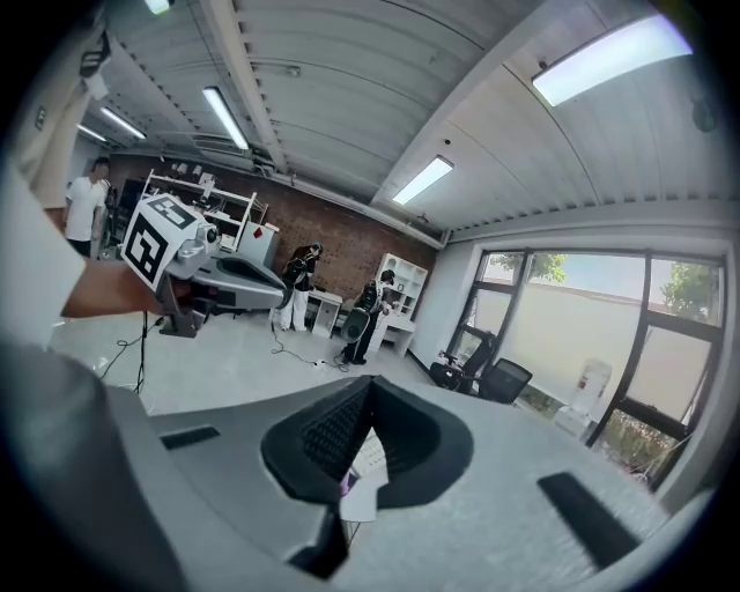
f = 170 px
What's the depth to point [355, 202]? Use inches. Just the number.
120.7
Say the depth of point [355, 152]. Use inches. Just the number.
81.6
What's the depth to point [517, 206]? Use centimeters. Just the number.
181.3
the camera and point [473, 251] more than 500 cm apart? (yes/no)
no
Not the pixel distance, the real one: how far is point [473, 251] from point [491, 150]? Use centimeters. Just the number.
197.7
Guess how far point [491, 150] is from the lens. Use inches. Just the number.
48.7
